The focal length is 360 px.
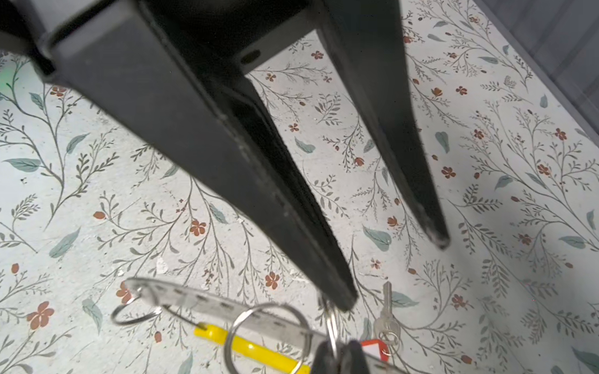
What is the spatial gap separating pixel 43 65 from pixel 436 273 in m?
0.352

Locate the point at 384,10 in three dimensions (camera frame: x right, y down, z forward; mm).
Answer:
(17, -34, 69)

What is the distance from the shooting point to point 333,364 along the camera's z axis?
85 millimetres

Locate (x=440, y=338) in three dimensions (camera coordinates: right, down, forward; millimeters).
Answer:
(131, 131, 331)

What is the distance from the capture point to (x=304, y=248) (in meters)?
0.086

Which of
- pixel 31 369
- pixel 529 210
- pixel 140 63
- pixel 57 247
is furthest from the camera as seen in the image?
pixel 529 210

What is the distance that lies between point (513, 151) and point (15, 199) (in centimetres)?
55.1

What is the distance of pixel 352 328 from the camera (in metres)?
0.333

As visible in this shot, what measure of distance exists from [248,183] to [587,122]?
2.056ft

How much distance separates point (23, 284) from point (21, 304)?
0.59 inches

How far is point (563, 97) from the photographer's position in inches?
19.88

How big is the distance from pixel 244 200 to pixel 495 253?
0.373m

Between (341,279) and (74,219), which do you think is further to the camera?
(74,219)

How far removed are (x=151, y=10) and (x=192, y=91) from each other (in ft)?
0.057

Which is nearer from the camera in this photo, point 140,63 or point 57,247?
point 140,63

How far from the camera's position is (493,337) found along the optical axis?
333mm

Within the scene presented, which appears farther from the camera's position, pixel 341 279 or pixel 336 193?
pixel 336 193

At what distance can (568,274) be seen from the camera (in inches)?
14.36

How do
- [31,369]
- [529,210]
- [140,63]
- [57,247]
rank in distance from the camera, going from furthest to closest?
[529,210], [57,247], [31,369], [140,63]

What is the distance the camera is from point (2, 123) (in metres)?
0.415

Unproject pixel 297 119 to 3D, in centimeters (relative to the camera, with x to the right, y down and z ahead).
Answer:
(0.0, -7.9, 44.3)

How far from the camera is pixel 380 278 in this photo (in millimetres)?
355

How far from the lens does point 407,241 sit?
37.4 cm
